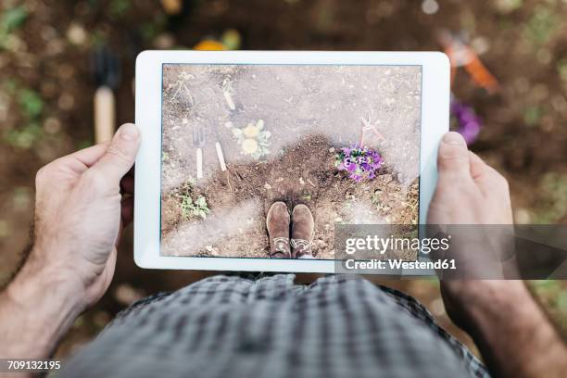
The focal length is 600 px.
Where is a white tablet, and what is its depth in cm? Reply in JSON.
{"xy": [279, 151], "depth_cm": 46.3}
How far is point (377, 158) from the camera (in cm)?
45.7
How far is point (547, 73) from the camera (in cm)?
57.5
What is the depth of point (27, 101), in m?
0.593
